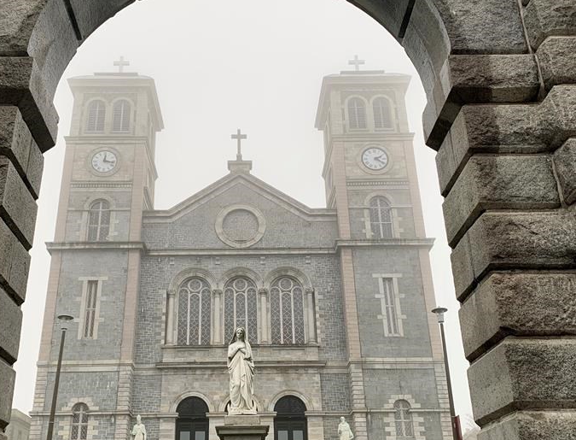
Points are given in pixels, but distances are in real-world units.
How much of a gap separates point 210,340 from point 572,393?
86.4 ft

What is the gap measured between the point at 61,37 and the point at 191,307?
25.8 m

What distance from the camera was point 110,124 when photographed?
1365 inches

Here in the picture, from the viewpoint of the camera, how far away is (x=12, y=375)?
12.1ft

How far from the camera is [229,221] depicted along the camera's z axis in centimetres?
3196

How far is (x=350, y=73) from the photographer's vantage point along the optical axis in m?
38.0

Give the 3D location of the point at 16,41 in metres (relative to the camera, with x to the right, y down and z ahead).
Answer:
(-1.74, -1.15, 3.91)

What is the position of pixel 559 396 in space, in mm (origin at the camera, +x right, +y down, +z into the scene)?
(1380, 899, 3279)

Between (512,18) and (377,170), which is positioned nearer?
(512,18)

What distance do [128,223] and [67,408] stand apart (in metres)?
9.22

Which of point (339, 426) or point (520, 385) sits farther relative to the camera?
point (339, 426)

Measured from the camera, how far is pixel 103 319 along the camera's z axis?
93.0 ft

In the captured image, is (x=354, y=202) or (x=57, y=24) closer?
(x=57, y=24)

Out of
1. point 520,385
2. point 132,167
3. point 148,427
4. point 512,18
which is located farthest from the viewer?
point 132,167

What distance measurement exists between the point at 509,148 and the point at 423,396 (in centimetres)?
2621

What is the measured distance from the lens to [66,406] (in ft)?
87.5

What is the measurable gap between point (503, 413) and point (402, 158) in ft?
104

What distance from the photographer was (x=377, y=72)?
37.8m

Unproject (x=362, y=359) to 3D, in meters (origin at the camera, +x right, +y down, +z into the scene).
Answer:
(3.33, 6.29, 28.41)

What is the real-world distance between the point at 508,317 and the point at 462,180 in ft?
3.17

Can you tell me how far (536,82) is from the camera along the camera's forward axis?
401cm

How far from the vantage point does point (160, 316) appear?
28992 millimetres

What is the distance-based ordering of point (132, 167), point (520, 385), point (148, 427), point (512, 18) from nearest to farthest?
point (520, 385) → point (512, 18) → point (148, 427) → point (132, 167)
